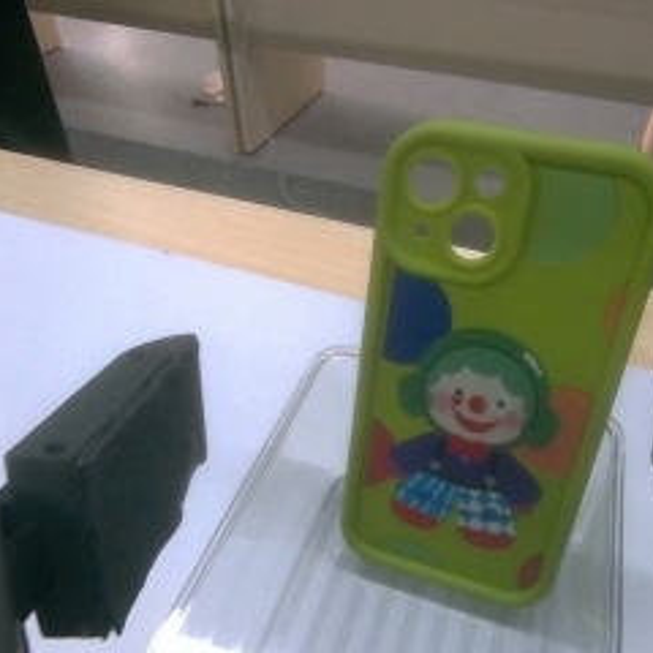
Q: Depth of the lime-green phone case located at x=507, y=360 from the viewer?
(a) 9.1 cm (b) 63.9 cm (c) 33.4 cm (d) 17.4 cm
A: d
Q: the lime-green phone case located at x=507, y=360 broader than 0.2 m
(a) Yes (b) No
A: b
